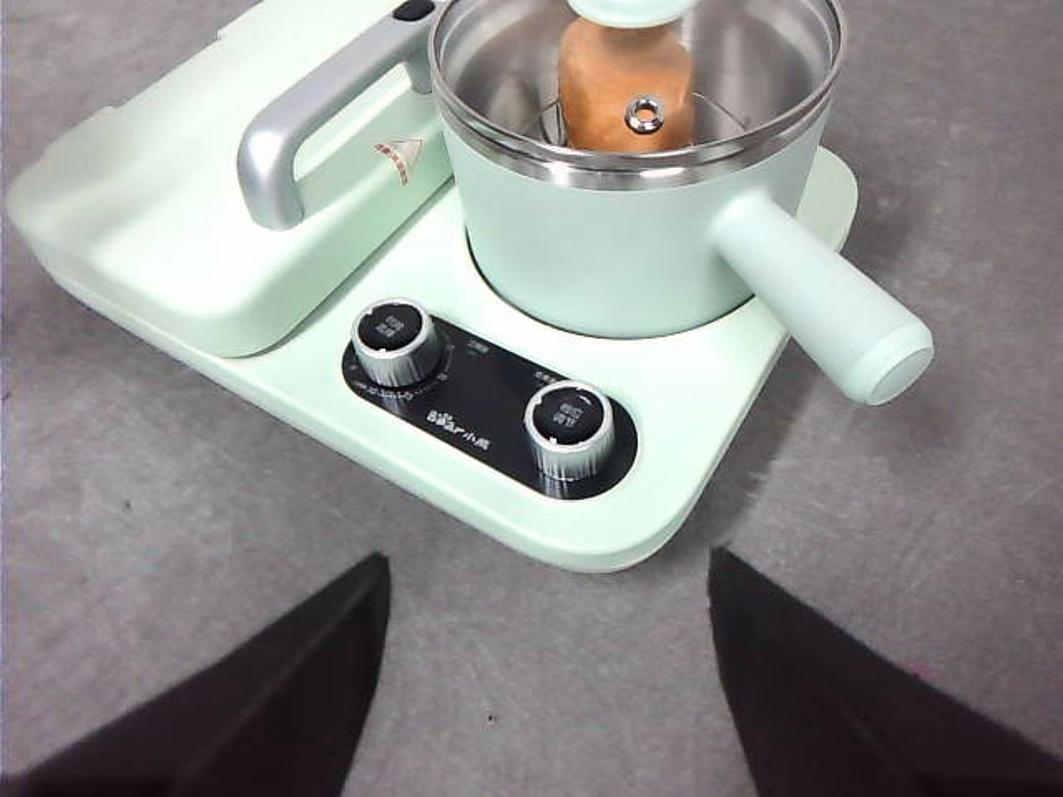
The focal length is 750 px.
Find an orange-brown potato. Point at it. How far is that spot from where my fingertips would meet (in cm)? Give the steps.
Where the fingertips would meet: pixel (550, 576), depth ~ 12.3 cm
Orange-brown potato: pixel (618, 80), depth ~ 28.8 cm
Forward = object depth - fingertip depth = 28.8 - 12.3 = 16.5 cm
Right of the fingertips ~ 2.7 cm
Down from the fingertips ~ -15.1 cm
Total distance = sqrt(forward**2 + right**2 + down**2) = sqrt(16.5**2 + 2.7**2 + (-15.1)**2) = 22.5 cm
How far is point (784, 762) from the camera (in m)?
0.091
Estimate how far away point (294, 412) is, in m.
0.317
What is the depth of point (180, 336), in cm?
33.1
